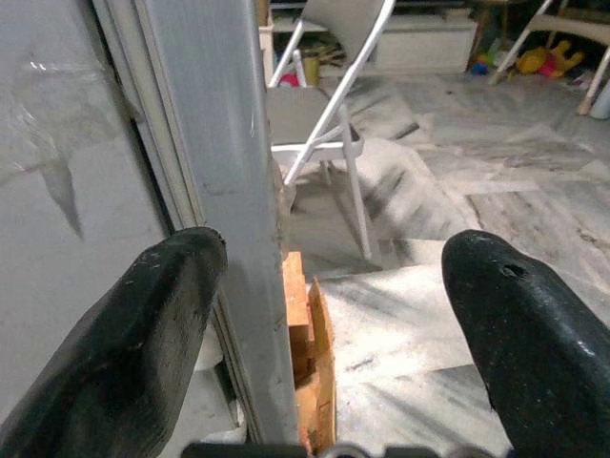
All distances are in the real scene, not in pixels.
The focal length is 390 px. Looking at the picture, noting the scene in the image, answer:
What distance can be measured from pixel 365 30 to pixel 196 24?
2.480ft

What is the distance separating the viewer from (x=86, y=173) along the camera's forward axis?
0.13 m

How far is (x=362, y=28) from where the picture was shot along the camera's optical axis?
0.78m

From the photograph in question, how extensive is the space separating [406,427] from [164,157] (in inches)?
33.30

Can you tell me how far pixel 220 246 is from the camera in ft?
0.37

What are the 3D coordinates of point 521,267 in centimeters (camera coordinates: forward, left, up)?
(7.6, -4.1, -0.7)

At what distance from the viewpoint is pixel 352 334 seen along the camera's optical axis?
964 millimetres

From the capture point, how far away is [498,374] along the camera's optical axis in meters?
0.08

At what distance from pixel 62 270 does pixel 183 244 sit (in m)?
0.09

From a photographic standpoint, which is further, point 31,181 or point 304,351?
point 304,351

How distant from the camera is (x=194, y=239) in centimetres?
9.2

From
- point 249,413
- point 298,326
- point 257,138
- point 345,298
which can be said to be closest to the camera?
point 257,138

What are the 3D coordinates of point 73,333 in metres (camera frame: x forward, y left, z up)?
(0.063, 0.038, -0.017)

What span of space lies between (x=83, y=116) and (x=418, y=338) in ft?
3.14

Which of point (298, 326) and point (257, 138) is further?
point (298, 326)

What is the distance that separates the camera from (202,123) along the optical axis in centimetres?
13.0

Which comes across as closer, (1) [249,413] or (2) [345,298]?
(1) [249,413]

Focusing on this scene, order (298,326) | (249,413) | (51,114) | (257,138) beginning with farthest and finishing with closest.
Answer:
(298,326), (249,413), (257,138), (51,114)

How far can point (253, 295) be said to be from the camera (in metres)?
0.19

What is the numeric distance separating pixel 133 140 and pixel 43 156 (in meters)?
0.03

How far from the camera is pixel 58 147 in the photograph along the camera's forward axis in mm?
119

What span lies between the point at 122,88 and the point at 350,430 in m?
0.84

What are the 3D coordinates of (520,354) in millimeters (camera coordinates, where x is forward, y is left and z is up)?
(68, -37, -22)
